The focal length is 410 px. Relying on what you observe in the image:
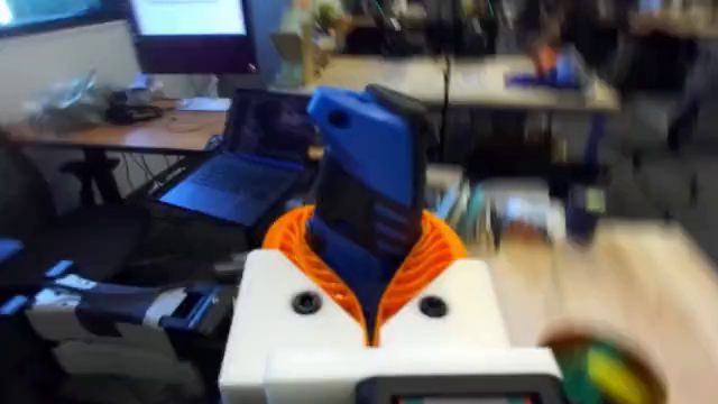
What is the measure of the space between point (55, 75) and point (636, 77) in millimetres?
5055

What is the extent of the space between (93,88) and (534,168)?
92.89 inches

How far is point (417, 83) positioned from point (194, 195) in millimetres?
1725

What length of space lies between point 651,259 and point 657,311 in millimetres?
155

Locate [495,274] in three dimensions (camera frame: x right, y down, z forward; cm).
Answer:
(24.6, 14.7, 76.8)

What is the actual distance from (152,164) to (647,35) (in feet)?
15.890

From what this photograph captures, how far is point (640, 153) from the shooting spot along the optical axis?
8.306 feet

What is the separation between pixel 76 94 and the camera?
172.7 cm

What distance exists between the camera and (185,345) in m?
0.427

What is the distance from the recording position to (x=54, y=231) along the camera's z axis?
1.578 m

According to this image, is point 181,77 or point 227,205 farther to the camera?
point 181,77

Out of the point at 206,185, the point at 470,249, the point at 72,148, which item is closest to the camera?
the point at 470,249

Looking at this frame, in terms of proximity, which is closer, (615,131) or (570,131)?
(615,131)

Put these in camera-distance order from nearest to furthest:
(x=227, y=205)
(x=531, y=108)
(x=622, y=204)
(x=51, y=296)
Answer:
(x=51, y=296) → (x=227, y=205) → (x=531, y=108) → (x=622, y=204)

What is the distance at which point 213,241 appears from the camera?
218.9cm

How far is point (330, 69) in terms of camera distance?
9.234 feet

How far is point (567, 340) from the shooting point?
529mm

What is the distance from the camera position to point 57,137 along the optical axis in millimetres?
1679

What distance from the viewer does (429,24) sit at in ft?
13.863

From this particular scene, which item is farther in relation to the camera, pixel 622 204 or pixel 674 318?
pixel 622 204

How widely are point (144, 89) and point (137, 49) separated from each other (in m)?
0.179

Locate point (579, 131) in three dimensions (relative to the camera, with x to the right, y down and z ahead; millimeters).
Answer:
(1695, -504, 3229)

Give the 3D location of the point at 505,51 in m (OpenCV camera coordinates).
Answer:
(1.597, -1.637, 4.633)
